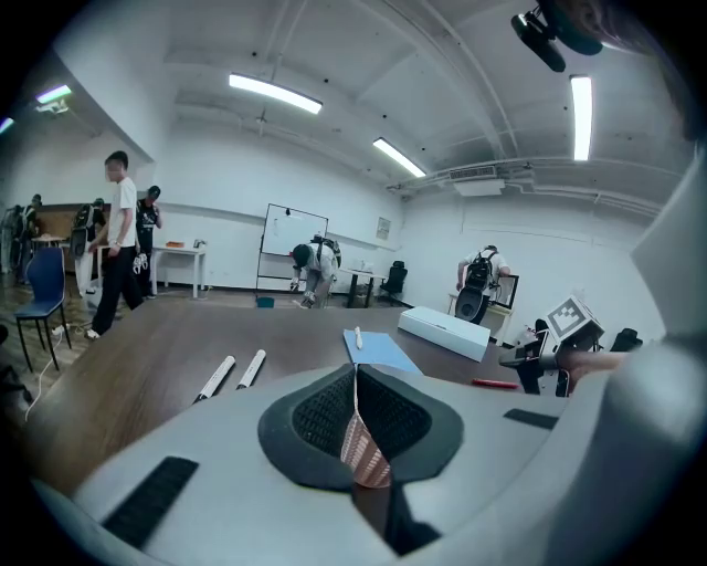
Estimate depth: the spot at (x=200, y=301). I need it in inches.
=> 75.9
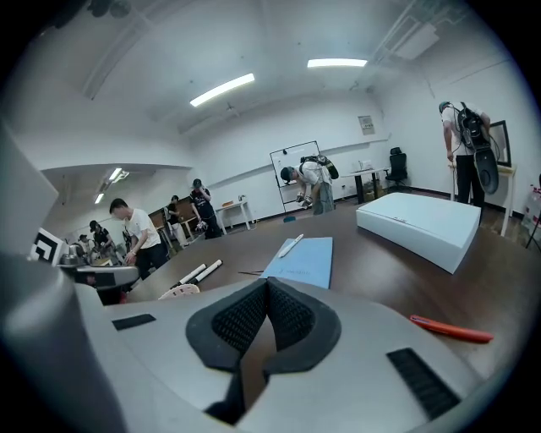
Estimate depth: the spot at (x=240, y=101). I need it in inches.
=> 99.2
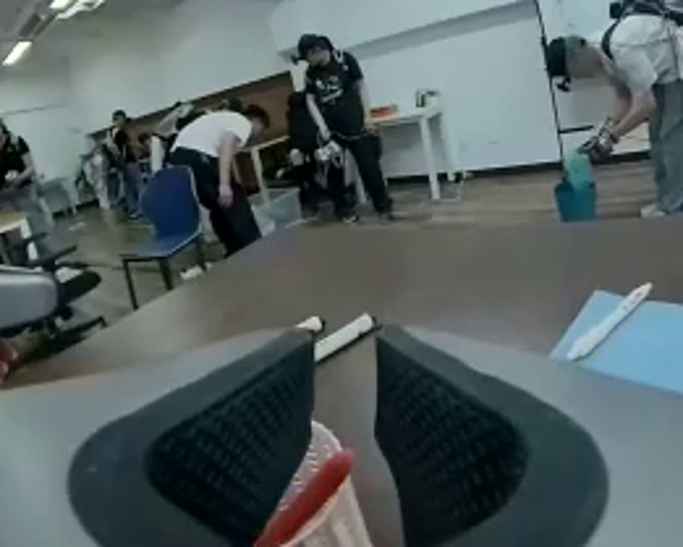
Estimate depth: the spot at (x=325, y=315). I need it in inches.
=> 20.5
